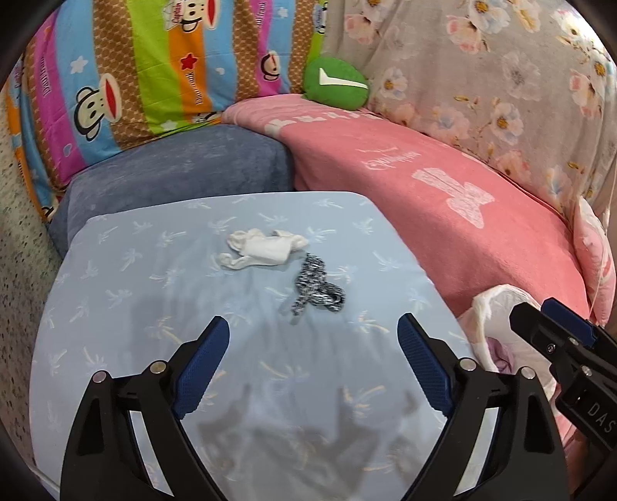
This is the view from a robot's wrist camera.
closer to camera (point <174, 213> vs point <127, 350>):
Point <127, 350>.
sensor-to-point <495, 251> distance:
37.9 cm.
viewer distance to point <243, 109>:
81.1 cm.
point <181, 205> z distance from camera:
40.5 cm.
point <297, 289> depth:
30.8 cm.
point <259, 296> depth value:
29.2 cm.
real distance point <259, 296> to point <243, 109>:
85.1 cm.
